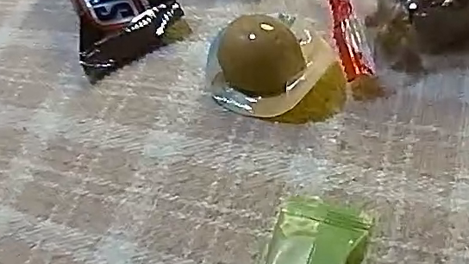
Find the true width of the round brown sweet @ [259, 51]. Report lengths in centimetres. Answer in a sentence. Measured across, the round brown sweet @ [259, 51] comes to 2.8 cm.
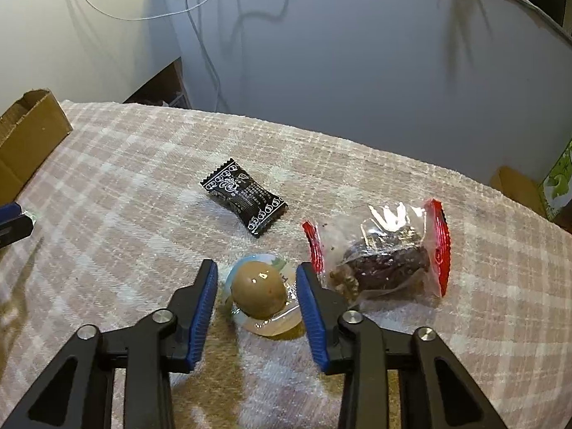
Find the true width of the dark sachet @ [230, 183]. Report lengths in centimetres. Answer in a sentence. Measured across, the dark sachet @ [230, 183] comes to 2.3 cm.
